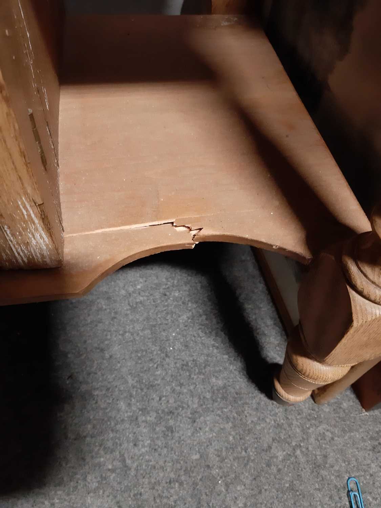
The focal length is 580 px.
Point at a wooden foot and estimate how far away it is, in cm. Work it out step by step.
Pixel: (302, 372)
Endpoints: (274, 398), (317, 361)
Span in pixels = sqrt((317 - 274)^2 + (398 - 361)^2) = 57 px
Real span ≈ 4.3 cm
Depth = focal length * real span / span in pixels = 580 * 4.3 / 57 = 43.8 cm
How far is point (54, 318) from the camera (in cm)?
59.8
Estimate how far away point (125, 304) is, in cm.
60.8
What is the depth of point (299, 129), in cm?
42.7
